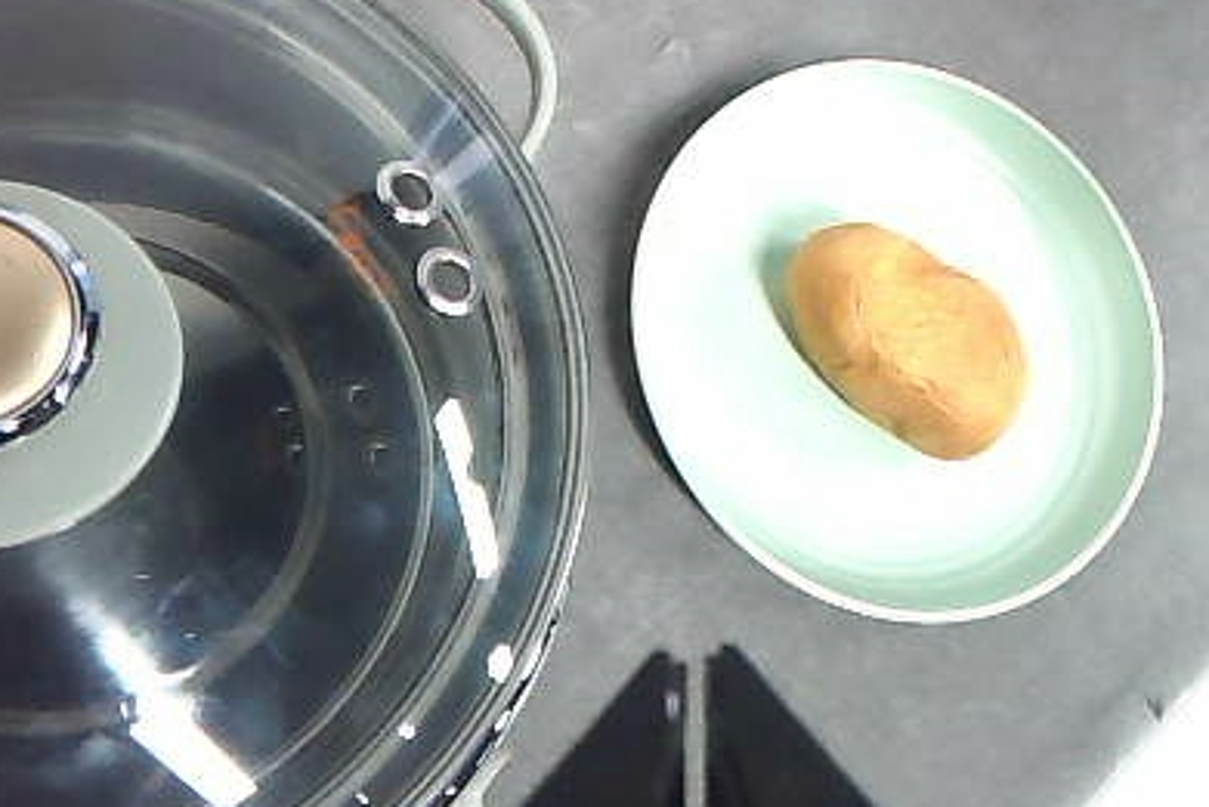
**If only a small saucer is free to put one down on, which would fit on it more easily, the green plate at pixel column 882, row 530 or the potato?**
the potato

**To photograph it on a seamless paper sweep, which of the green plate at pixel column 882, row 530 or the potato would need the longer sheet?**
the green plate

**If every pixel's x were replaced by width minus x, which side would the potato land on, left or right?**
left

